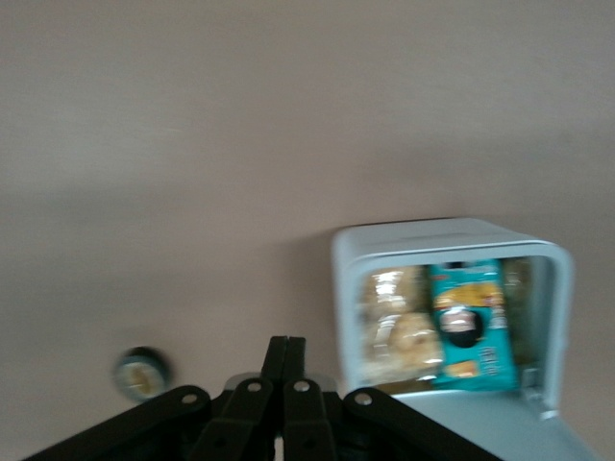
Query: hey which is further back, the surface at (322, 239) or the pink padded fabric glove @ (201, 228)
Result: I can't tell, because I don't see any pink padded fabric glove.
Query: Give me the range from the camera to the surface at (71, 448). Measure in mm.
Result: Relative to the camera, the surface at (71, 448) sits at a depth of 89 millimeters.
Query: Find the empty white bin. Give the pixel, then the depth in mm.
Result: I don't see an empty white bin.
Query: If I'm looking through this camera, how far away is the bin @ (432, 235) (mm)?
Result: The depth of the bin @ (432, 235) is 285 millimeters.
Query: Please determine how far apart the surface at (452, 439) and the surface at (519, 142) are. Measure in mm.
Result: The surface at (452, 439) and the surface at (519, 142) are 317 millimeters apart.
